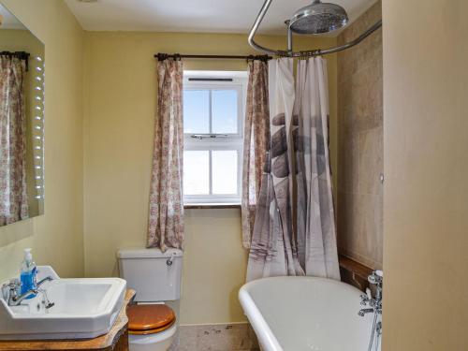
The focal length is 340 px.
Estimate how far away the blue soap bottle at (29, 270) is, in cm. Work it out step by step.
Endpoints: (29, 248), (26, 298)
Physical size ≈ 22.2 cm
Size in the image = √((29 − 26)² + (298 − 248)²) = 50 px
Distance from the camera = focal length × physical size / size in the image = 340 × 22.2 / 50 = 151.0 cm
